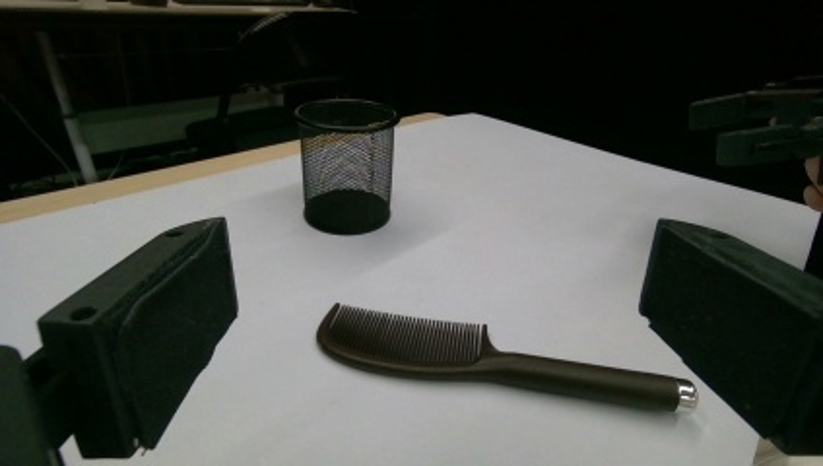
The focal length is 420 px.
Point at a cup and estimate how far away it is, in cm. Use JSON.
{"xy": [340, 162], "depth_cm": 34.2}
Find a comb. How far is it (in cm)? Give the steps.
Pixel: (387, 344)
Opposite edges: (319, 332), (694, 387)
Size in the image = sqrt((694 - 319)**2 + (387 - 332)**2) = 379 px
Physical size ~ 21.8 cm
Depth = focal length * physical size / size in the image = 420 * 21.8 / 379 = 24.2 cm
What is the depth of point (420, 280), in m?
0.33
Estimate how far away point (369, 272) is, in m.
0.33
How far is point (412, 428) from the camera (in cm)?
21.8
